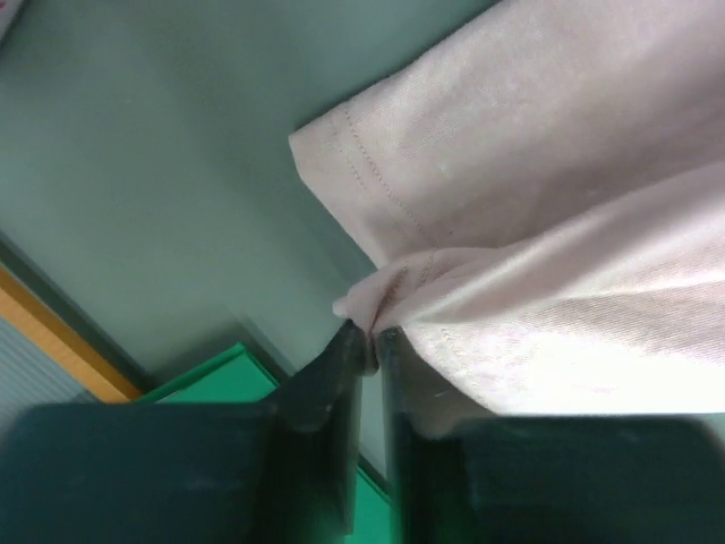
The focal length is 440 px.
- ok so the point at (187, 44) and the point at (126, 337), which one is further away from the camera in this shot
- The point at (126, 337)
- Depth check: which is nearer the camera, the point at (508, 271) or the point at (169, 195)?
- The point at (508, 271)
- How far does the camera sit from the point at (335, 90)?
- Approximately 5.9 in
- How far is the point at (165, 365) from where the picture was taken?
- Approximately 10.0 in
- Could you estimate how far the point at (572, 346) is from the camera?
- Approximately 6.1 in
- What is the direct line distance between the point at (508, 271) and the point at (187, 44)?
- Approximately 5.3 in
